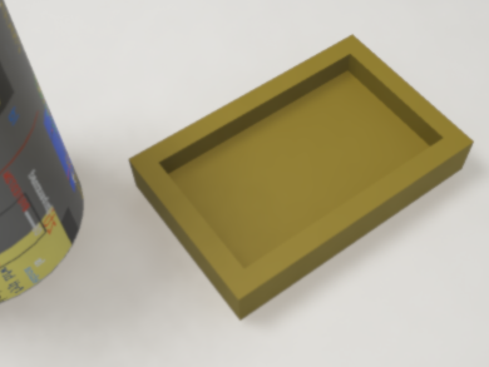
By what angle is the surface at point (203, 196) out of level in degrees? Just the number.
0
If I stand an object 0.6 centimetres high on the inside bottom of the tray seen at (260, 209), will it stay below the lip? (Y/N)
Y
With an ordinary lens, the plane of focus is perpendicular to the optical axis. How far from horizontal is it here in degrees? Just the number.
34
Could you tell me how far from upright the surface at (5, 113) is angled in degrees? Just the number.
0
